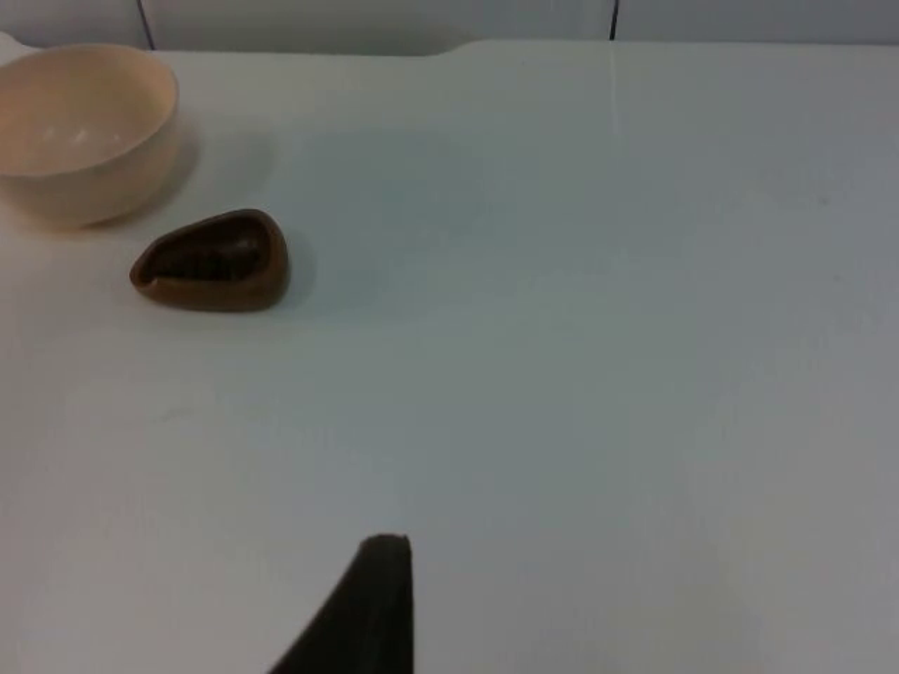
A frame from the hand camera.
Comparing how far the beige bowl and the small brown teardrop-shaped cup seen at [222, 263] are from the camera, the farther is the beige bowl.
